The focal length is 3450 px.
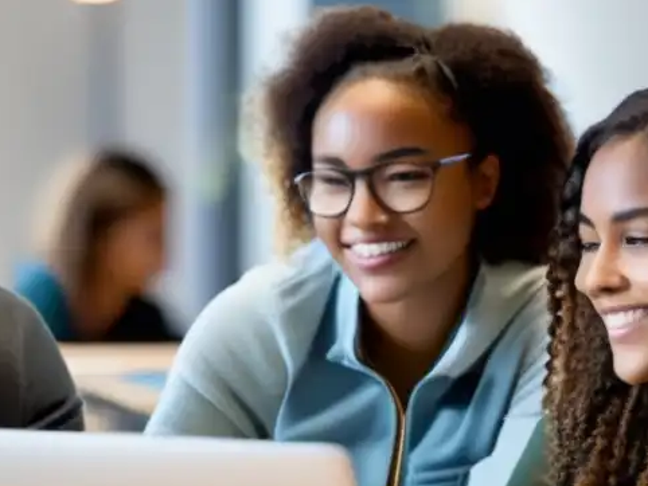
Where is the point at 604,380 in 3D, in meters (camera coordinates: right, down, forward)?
(0.25, 0.12, 3.10)

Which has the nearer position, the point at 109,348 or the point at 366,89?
the point at 366,89

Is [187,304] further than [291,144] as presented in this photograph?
Yes

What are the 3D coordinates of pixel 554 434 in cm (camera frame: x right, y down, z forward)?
(21, 17, 312)

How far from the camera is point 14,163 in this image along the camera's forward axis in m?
12.1

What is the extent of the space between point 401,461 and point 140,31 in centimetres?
871

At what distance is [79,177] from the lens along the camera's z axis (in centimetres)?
995

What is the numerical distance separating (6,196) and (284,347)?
806cm

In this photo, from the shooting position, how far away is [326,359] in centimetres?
415

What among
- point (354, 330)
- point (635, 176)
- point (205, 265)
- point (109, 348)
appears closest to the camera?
point (635, 176)

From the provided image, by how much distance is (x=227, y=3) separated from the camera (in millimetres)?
12698

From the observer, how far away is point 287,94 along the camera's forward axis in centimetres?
438

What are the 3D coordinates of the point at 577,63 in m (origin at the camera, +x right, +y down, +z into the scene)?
(0.62, -0.44, 8.51)

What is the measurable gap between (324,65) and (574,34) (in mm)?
4362

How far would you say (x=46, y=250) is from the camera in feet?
31.9

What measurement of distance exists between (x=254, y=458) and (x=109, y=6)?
10145mm

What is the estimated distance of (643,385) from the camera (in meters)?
3.08

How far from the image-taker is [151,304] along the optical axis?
32.3ft

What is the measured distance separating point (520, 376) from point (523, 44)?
527mm

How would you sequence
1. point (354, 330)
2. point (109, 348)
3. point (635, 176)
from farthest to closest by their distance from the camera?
point (109, 348) → point (354, 330) → point (635, 176)

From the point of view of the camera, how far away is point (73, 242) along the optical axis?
9697 millimetres

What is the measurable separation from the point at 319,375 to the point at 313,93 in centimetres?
39
